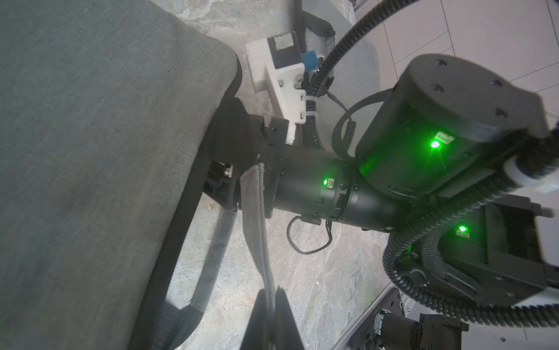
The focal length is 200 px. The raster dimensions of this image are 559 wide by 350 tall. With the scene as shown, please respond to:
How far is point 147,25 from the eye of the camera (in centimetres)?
18.4

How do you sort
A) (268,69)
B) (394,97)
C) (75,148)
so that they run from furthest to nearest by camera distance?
1. (268,69)
2. (75,148)
3. (394,97)

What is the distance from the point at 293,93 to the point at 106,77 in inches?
6.12

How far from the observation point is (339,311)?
347 mm

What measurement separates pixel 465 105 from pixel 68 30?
27.8 centimetres

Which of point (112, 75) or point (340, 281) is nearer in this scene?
point (112, 75)

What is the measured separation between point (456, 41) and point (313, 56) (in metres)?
0.549

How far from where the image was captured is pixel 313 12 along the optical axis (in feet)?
1.304

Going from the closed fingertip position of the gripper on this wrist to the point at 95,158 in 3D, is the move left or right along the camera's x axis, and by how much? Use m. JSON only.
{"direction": "left", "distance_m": 0.134}

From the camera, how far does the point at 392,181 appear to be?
13.7 centimetres

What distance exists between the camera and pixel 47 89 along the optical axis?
0.466 ft

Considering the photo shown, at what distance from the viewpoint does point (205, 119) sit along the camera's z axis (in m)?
0.168

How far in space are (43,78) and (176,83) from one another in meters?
0.089

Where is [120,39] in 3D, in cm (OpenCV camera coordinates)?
(-13.2, -11.4, 16.9)

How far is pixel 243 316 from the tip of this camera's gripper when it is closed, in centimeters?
17.8

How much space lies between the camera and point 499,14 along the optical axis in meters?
0.429

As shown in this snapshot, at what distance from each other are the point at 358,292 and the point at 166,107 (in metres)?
0.431

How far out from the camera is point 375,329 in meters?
0.381

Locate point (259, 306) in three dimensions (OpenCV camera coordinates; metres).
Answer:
(-0.006, 0.048, 0.078)

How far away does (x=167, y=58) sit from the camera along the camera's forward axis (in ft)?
0.608

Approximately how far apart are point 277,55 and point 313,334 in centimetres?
35.9

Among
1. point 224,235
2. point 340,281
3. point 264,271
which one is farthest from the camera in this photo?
point 340,281

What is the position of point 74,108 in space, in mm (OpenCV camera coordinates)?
(-150, -50, 147)

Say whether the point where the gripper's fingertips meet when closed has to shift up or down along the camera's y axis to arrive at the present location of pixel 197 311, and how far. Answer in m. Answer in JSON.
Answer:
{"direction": "down", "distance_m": 0.080}

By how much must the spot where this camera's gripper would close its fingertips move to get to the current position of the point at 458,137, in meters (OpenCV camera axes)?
(0.095, -0.071, 0.005)

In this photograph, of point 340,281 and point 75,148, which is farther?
point 340,281

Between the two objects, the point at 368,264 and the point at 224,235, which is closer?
the point at 224,235
